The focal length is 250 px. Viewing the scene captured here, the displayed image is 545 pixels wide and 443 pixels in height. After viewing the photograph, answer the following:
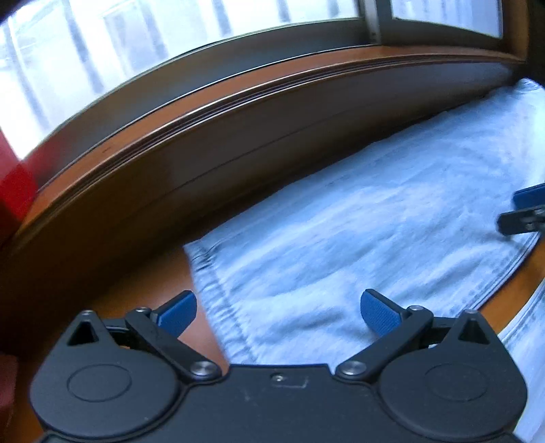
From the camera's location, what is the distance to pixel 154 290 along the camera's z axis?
193 millimetres

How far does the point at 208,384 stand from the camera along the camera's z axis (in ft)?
0.171

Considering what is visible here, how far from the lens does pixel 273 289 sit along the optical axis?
0.555 ft

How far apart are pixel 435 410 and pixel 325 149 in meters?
0.253

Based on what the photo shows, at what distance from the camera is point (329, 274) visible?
0.167m

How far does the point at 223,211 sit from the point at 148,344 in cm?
17.7

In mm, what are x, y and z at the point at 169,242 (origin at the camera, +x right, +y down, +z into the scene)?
(-103, 13, 227)

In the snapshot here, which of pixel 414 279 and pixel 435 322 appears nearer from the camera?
pixel 435 322

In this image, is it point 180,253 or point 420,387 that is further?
point 180,253

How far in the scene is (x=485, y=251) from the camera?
5.67 inches

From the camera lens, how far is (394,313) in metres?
0.095

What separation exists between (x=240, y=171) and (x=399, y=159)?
16.2 centimetres

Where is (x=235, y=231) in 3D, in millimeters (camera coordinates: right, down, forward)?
(-35, 2, 215)

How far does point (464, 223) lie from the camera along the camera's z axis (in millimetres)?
162

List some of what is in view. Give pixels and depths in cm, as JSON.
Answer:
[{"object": "wooden table", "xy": [143, 300], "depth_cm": 18.8}]

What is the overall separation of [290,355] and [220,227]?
0.128m

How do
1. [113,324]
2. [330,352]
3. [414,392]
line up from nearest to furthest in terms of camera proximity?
[414,392]
[113,324]
[330,352]

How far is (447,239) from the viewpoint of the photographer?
0.159 meters
